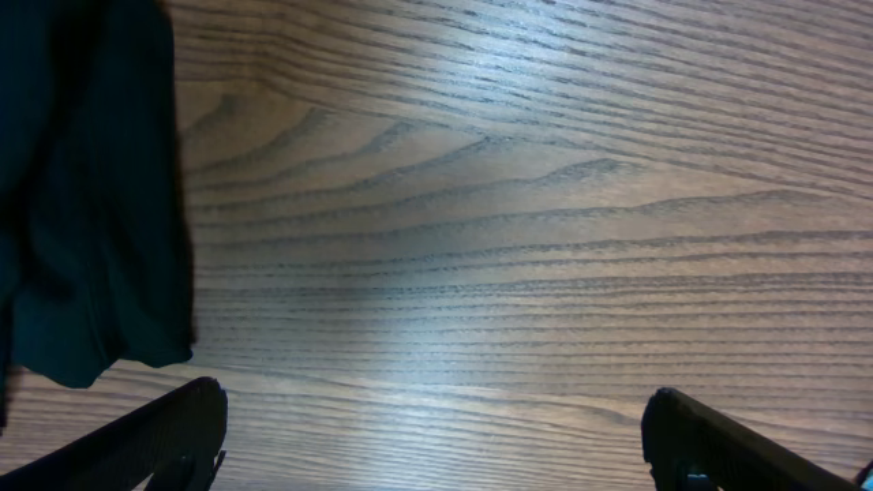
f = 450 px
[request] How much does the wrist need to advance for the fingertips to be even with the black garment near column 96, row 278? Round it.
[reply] Estimated 6 cm.
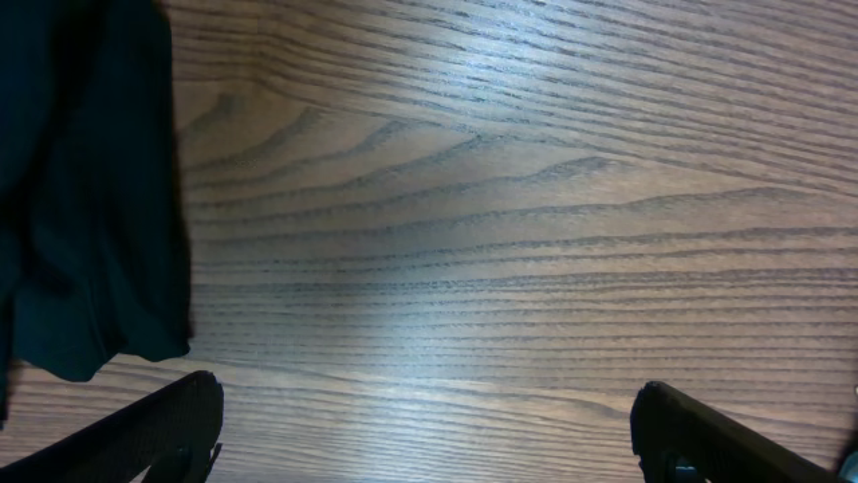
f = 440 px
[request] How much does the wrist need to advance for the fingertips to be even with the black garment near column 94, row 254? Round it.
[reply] Estimated 6 cm.
